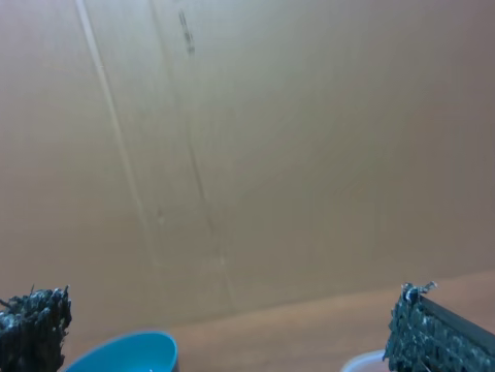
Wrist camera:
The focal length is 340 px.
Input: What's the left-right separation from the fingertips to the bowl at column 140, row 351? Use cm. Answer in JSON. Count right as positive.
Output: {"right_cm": -13.0}
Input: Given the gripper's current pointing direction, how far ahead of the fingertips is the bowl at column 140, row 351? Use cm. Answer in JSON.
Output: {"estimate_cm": 25.1}
